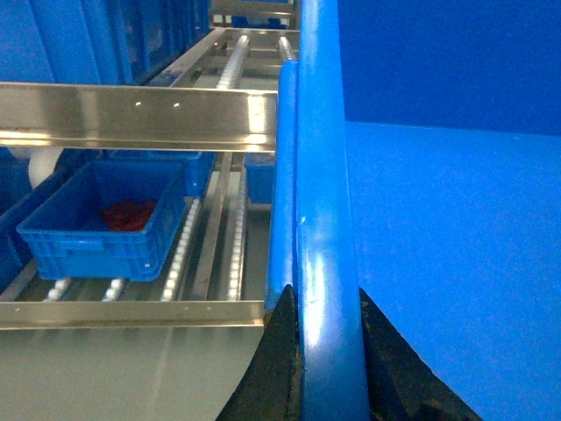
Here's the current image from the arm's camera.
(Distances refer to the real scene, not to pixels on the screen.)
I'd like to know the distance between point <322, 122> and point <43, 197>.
46.2 inches.

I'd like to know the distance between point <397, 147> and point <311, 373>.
10.8 inches.

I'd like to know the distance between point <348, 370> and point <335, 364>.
0.1 inches.

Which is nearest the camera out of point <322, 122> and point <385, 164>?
Point <322, 122>.

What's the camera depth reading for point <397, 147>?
12.3 inches.

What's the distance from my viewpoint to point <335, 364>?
2.9 inches.

